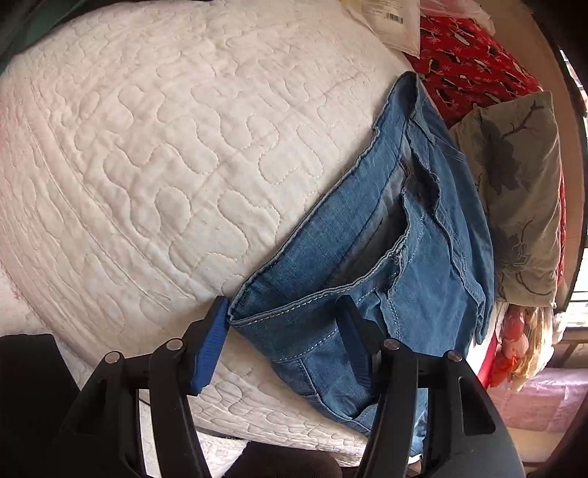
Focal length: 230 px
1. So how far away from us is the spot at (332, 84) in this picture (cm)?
16.1
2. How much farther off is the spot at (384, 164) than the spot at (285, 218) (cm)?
3.3
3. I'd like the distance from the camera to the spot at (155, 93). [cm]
9.8
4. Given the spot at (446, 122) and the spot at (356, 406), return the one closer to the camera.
spot at (356, 406)
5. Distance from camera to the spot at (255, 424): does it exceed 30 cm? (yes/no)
No
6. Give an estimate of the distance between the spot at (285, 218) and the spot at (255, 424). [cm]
18.0
